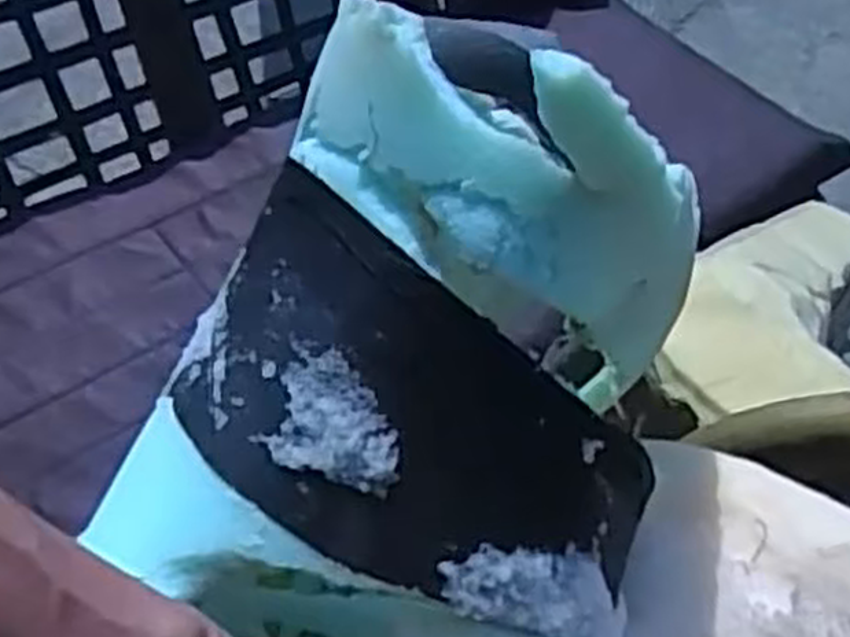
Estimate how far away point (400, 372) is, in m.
0.398
